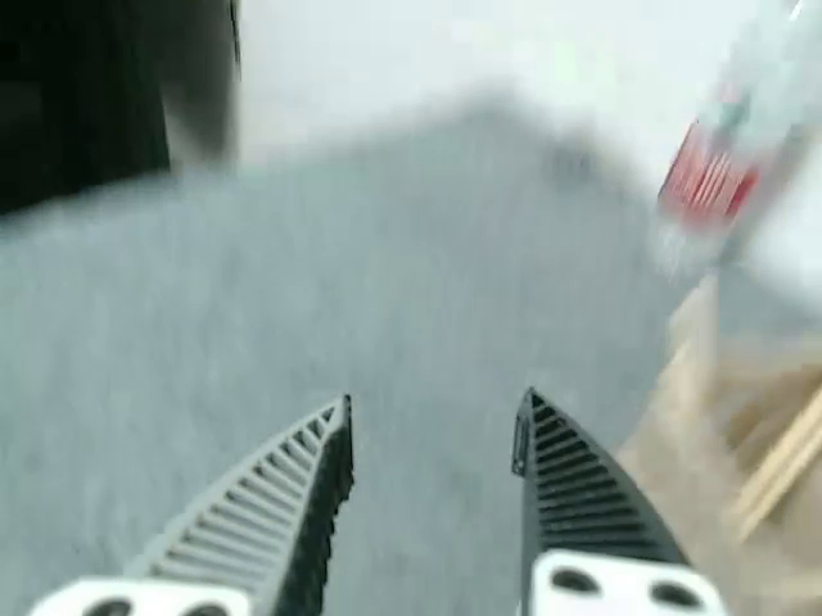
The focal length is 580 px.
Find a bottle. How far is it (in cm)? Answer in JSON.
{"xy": [763, 96], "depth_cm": 41.2}
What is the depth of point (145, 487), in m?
0.240
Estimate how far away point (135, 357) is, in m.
0.275
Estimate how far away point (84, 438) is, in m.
0.246
